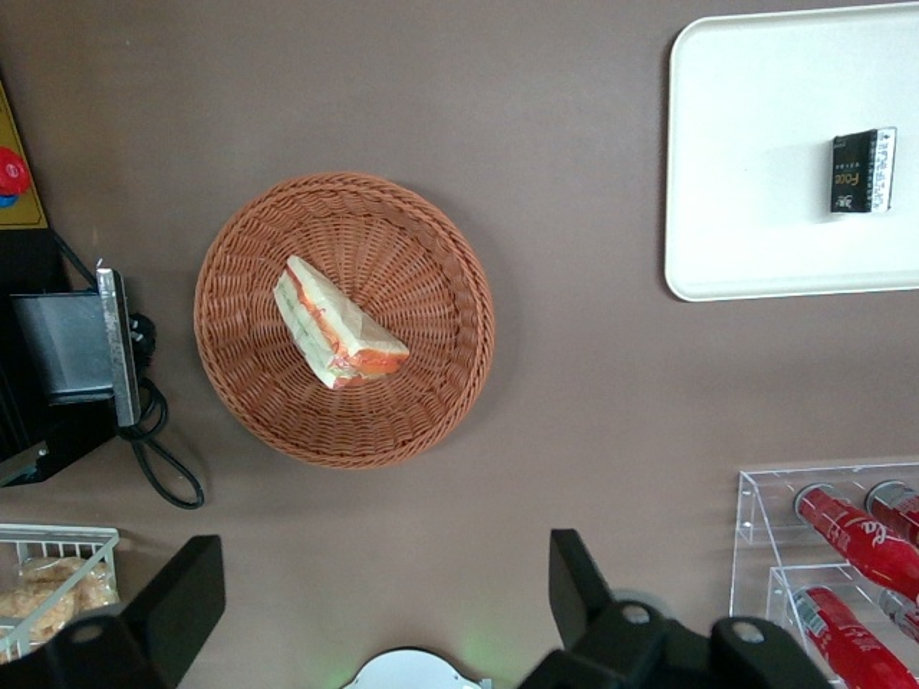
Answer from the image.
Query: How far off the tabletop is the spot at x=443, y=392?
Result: 3.0 centimetres.
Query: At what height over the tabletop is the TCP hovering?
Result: 44.0 centimetres.
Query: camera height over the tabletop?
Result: 58.4 centimetres.
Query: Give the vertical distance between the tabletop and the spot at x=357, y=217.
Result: 1.6 centimetres.
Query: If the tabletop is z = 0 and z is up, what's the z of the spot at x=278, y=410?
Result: 3.1 centimetres.
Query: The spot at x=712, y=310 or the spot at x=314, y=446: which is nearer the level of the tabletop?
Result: The spot at x=712, y=310.
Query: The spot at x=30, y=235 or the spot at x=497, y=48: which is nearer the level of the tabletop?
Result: The spot at x=497, y=48.
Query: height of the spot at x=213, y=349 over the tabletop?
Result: 5.6 centimetres.
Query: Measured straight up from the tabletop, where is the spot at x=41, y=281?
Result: 4.0 centimetres.
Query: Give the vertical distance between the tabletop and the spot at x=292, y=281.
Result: 4.7 centimetres.
